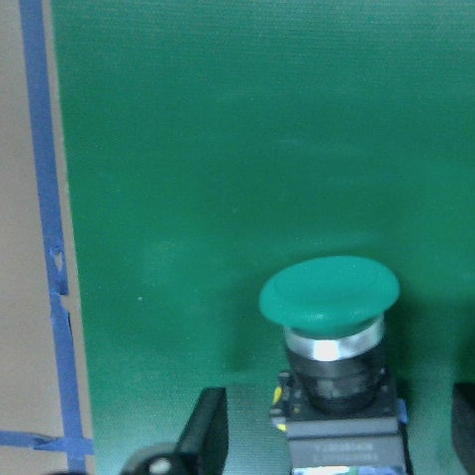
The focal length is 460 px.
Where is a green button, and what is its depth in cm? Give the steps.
Location: (325, 297)
Edges: (260, 297), (397, 297)
Size in pixels = 397 − 260 = 137 px
Physical size ≈ 4.7 cm
Depth = focal length × physical size / size in pixels = 460 × 4.7 / 137 = 15.8 cm
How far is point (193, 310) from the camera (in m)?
0.18
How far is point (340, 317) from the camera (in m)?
0.15
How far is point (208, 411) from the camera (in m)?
0.14
